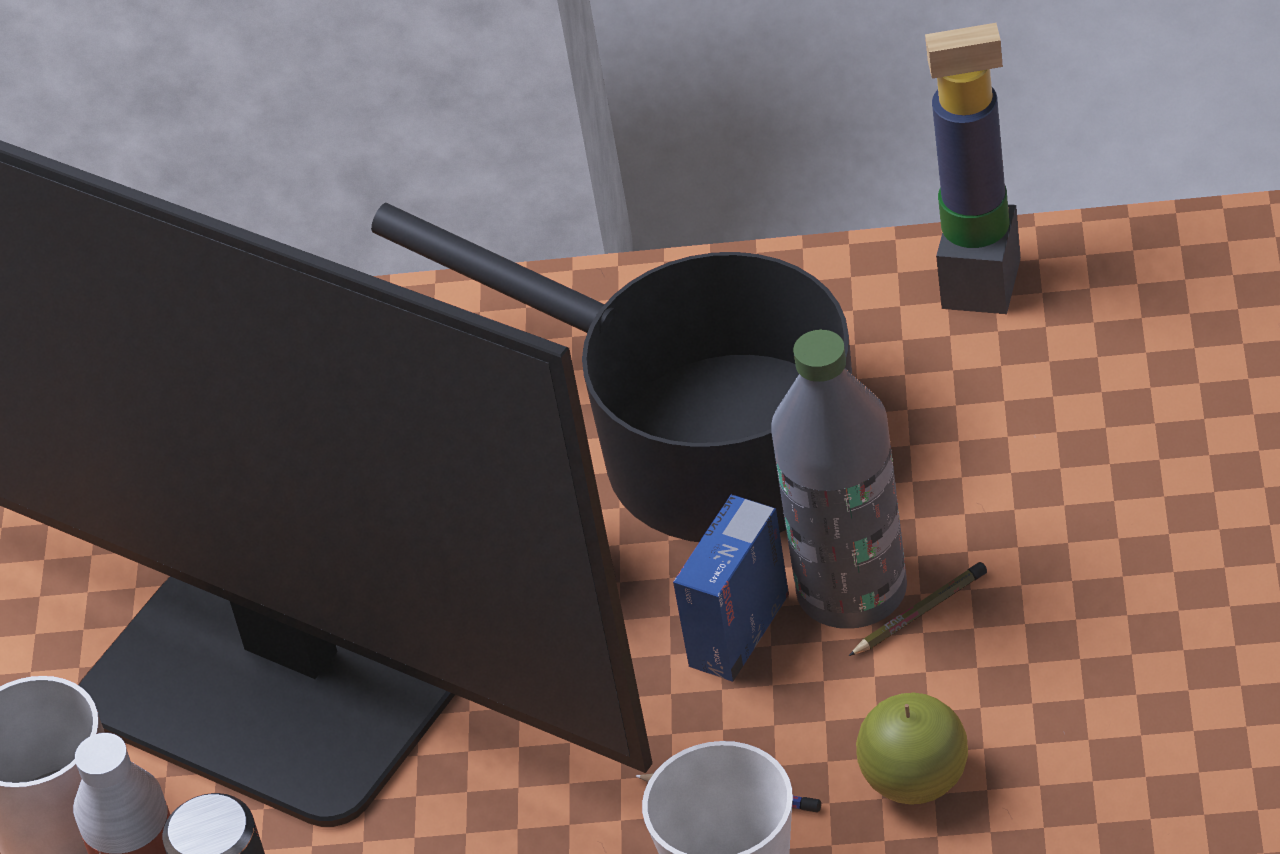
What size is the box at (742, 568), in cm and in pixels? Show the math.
Physical size: about 10.3 cm
Endpoints: (687, 656), (776, 516)
Size in pixels = sqrt((776 - 687)^2 + (656 - 516)^2) = 166 px
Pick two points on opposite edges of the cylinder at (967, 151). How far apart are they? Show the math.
Physical size: about 4.1 cm
Endpoints: (937, 154), (1001, 149)
Size in pixels = sqrt((1001 - 937)^2 + (154 - 149)^2) = 64 px
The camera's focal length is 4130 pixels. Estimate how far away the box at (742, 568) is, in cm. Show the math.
Depth = focal length * physical size / size in pixels = 4130 * 10.3 / 166 = 256.3 cm
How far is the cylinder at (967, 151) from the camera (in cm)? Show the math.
Depth = focal length * physical size / size in pixels = 4130 * 4.1 / 64 = 264.6 cm
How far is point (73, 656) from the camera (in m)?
2.632
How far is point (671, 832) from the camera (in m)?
2.409
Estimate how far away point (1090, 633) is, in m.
2.540
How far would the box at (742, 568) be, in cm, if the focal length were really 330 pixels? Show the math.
Depth = focal length * physical size / size in pixels = 330 * 10.3 / 166 = 20.5 cm
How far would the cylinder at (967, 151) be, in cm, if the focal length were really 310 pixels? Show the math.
Depth = focal length * physical size / size in pixels = 310 * 4.1 / 64 = 19.9 cm
